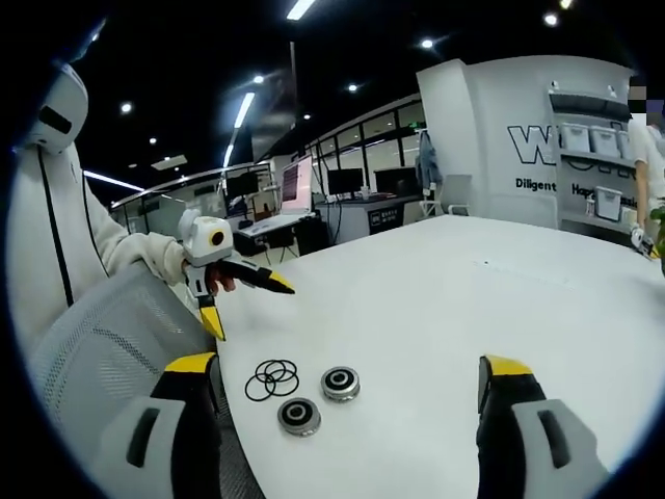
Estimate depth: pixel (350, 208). 2397 mm
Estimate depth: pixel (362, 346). 284 mm
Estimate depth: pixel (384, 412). 177 mm
